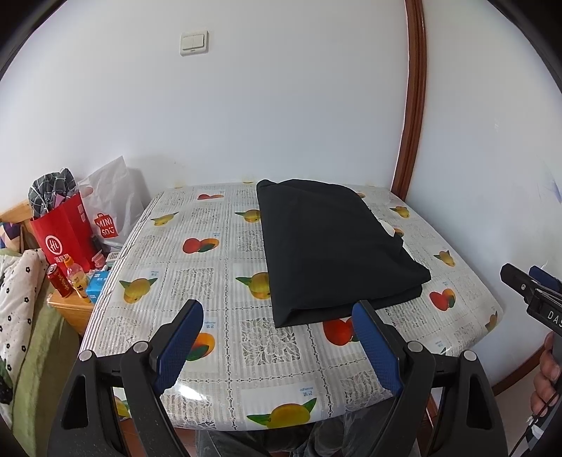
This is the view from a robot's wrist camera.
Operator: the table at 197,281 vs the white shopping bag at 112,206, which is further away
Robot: white shopping bag
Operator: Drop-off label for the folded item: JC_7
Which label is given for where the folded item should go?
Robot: JC_7
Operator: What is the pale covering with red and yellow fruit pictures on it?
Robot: It is a fruit-print tablecloth.
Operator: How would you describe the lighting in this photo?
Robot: Bright and fairly even
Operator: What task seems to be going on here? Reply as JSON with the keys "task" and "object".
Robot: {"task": "folding or laying out cloth", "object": "black fabric item"}
